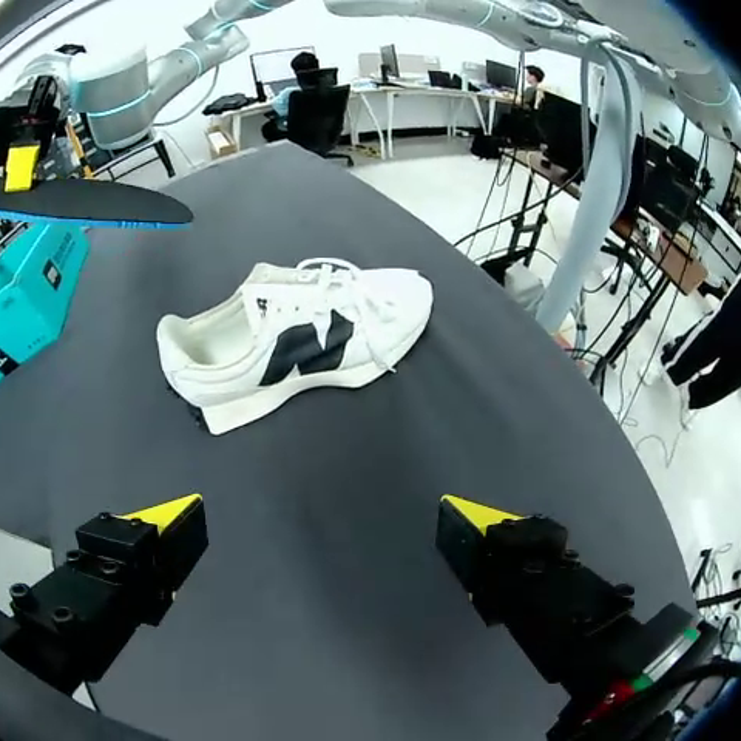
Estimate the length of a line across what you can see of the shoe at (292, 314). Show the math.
Physical span ~ 12.1 cm
Endpoints: (277, 268), (316, 386)
Apparent span = sqrt((316 - 277)**2 + (386 - 268)**2) = 124 px
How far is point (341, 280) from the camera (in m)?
0.31
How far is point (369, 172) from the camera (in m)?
2.39
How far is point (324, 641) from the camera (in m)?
0.20
